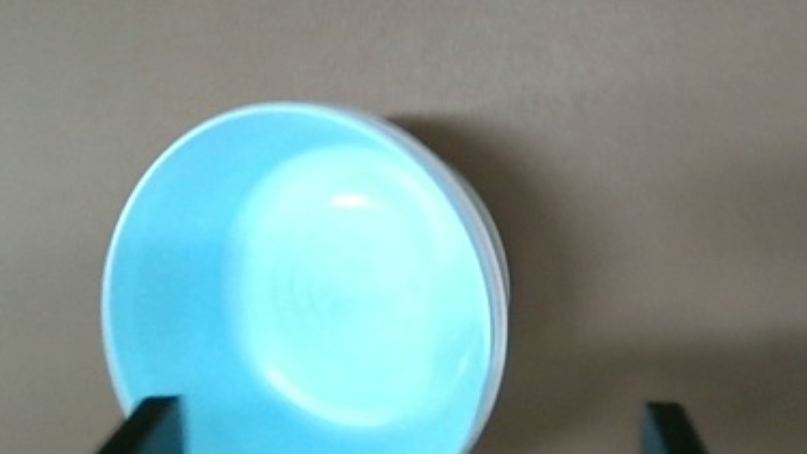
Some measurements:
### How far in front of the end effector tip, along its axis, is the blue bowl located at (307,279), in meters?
Something like 0.104 meters.

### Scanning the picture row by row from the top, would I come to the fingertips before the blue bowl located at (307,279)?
No.

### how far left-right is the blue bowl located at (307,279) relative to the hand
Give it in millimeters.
43 millimeters left, more or less.

